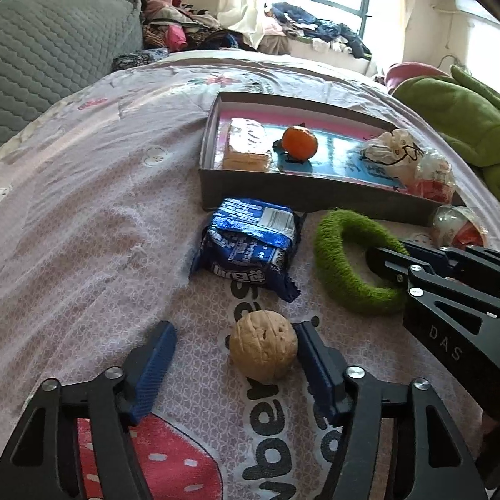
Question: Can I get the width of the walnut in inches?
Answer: roughly 1.3 in

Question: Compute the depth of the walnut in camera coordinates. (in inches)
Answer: The walnut sits about 3.9 in away.

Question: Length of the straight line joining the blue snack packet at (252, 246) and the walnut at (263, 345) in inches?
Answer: Approximately 2.1 in.

